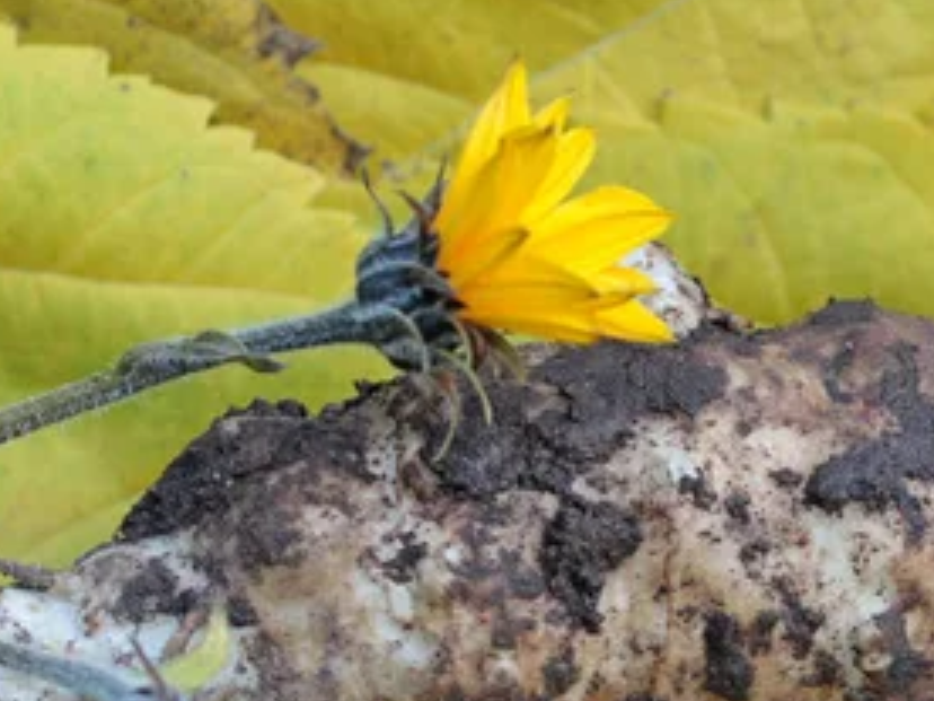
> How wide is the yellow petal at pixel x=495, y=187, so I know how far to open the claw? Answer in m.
0.006 m
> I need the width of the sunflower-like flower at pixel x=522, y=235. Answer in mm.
26 mm
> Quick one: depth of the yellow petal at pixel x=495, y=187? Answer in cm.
28.7 cm
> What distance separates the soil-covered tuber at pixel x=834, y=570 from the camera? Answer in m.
0.314 m
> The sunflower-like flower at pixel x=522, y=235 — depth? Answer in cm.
28.3 cm
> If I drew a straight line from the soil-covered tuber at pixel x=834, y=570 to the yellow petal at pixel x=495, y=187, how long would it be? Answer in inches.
2.1 in
